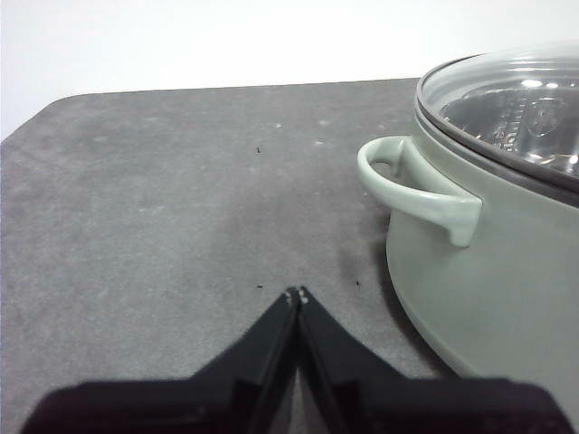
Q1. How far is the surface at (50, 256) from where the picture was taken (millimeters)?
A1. 341 millimeters or so.

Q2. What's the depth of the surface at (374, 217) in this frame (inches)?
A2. 14.8 inches, roughly.

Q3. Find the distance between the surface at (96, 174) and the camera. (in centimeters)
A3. Maybe 46.6 centimeters.

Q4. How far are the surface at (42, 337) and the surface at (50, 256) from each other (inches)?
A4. About 3.7 inches.

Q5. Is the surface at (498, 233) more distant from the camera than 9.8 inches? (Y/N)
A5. N

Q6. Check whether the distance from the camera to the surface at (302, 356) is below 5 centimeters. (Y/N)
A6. N

